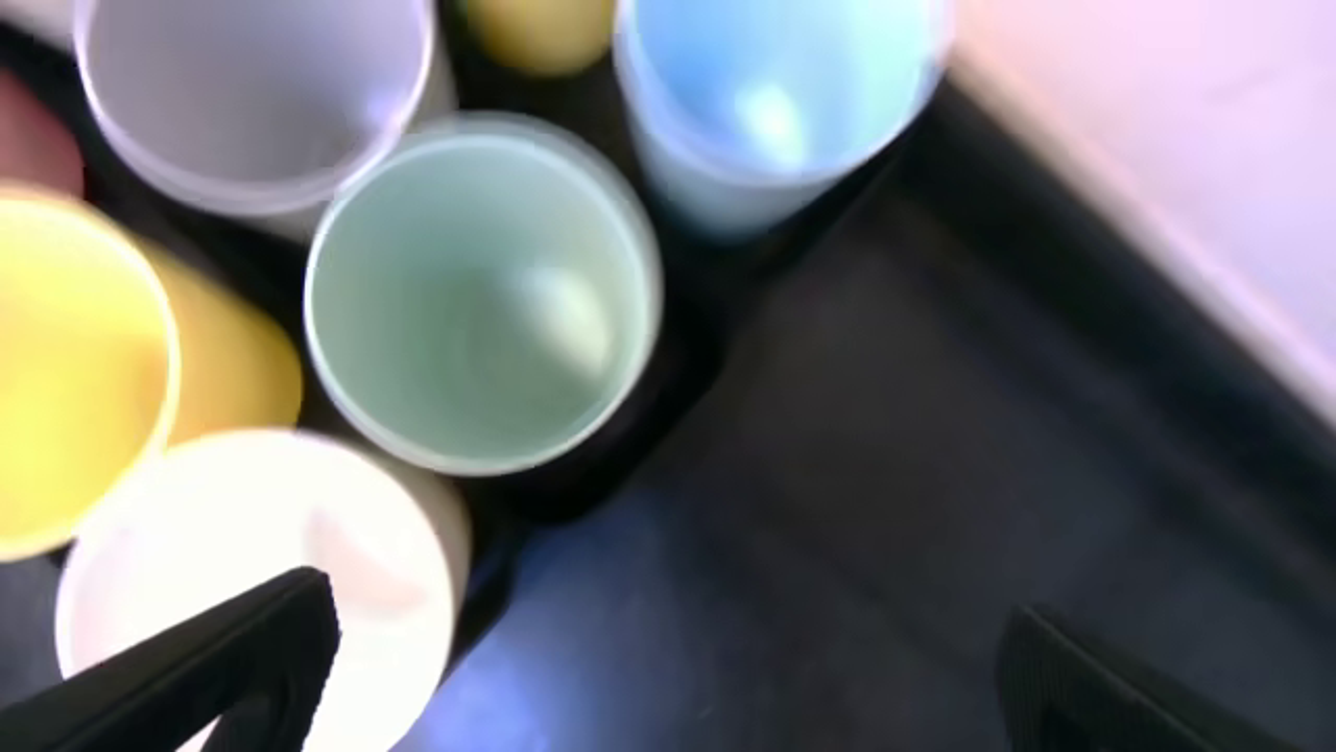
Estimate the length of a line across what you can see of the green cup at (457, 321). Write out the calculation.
Physical span ~ 8.2 cm
Edge pixels: (348, 416), (622, 178)
Span in the image = sqrt((622 - 348)**2 + (416 - 178)**2) = 363 px
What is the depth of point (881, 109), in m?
0.171
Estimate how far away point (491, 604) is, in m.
0.234
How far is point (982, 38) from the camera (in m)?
0.251
